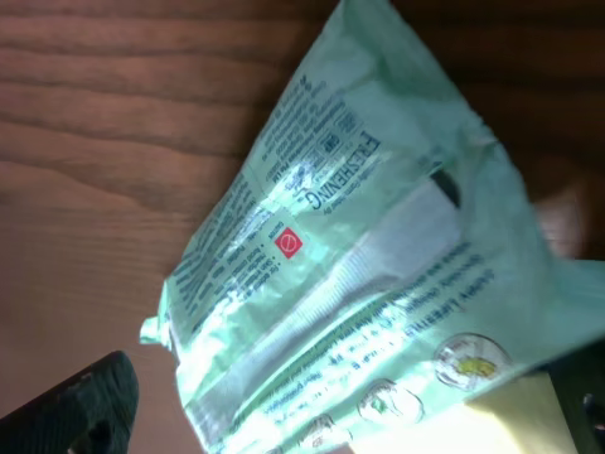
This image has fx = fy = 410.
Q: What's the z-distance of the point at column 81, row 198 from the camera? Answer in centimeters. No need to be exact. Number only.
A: 15
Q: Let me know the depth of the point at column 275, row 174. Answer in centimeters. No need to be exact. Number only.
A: 9
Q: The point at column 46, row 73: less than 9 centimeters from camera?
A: No.
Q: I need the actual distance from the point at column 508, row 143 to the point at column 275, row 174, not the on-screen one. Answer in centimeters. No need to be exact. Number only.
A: 5
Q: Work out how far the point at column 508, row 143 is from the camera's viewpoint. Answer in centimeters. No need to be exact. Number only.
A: 9
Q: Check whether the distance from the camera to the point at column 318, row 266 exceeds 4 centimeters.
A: Yes.
